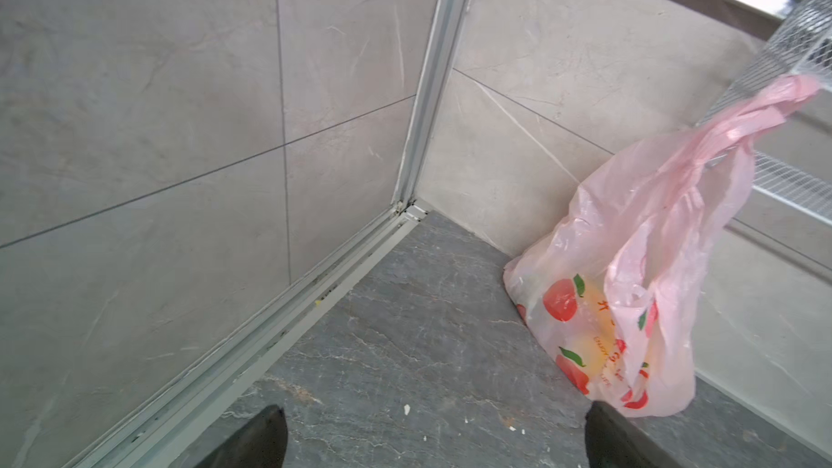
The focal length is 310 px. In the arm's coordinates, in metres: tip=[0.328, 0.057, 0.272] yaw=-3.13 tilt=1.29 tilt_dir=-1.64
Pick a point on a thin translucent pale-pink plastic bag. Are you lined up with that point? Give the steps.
Thin translucent pale-pink plastic bag: at (624, 272)
Where the gripper would land if lowered vertically: below the image
Offset right in the image ~ 0.241 m
Offset up in the image ~ 0.193 m
Image right, in the arm's axes = (cos(yaw), sin(yaw)) = (cos(-3.13), sin(-3.13)) = (-1.000, -0.012)
Image up, in the arm's axes = (-sin(yaw), cos(yaw)) = (0.012, -1.000)
Move = offset right * image right + offset up * image up = 0.241 * (-1.000, -0.012) + 0.193 * (0.012, -1.000) = (-0.239, -0.196) m
Target = tip + move = (0.328, 0.057) + (-0.239, -0.196) = (0.089, -0.139) m
Length of the move = sqrt((-0.239)**2 + (-0.196)**2) = 0.309 m
Lined up (within 0.02 m)? 0.309 >= 0.02, so no
